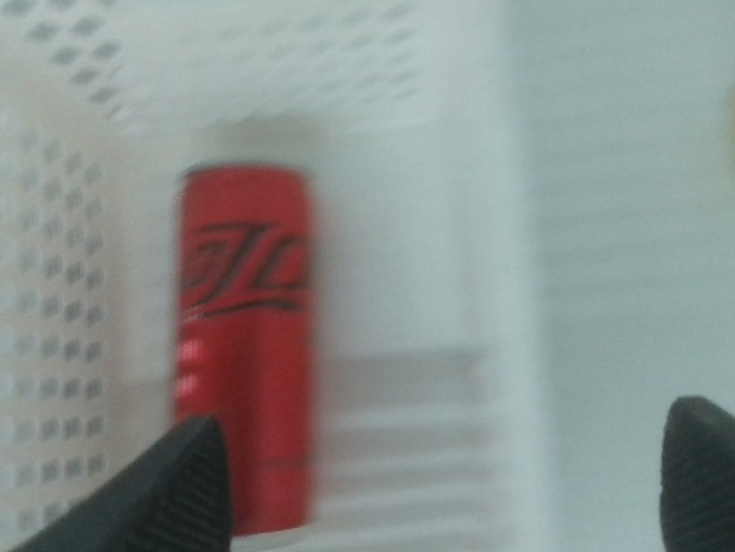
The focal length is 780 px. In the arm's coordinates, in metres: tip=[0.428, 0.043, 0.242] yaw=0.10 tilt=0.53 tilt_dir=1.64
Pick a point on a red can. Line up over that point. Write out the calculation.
Red can: pixel (241, 359)
Going straight down, the gripper lands at: (427, 421)
Error right in the image ≈ -0.063 m
Error up in the image ≈ 0.024 m
Image right, in the arm's axes = (cos(yaw), sin(yaw)) = (cos(0.10), sin(0.10)) = (0.995, 0.100)
Image up, in the arm's axes = (-sin(yaw), cos(yaw)) = (-0.100, 0.995)
Move = error right × image right + error up × image up = -0.063 × (0.995, 0.100) + 0.024 × (-0.100, 0.995) = (-0.065, 0.018) m
Target = tip + move = (0.428, 0.043) + (-0.065, 0.018) = (0.363, 0.061) m
Distance to move = √((-0.065)² + 0.018²) = 0.067 m
Lined up already (within 0.02 m)? 0.067 ≥ 0.02, so no
